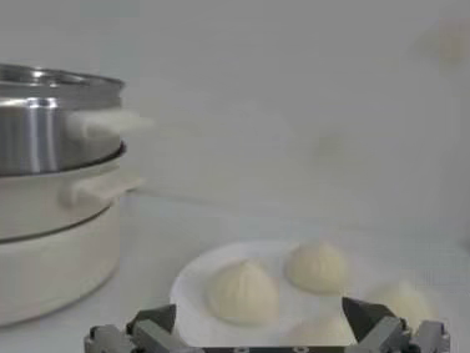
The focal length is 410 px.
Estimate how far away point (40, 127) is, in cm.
33.4
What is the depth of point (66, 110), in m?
0.35
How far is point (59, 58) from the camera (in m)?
0.73
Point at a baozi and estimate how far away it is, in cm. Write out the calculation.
Pixel: (244, 292)
Endpoints: (206, 293), (278, 293)
Size in the image = 278 - 206 = 72 px
Actual size ≈ 7.9 cm
Depth = focal length × actual size / size in the image = 410 × 7.9 / 72 = 45.0 cm
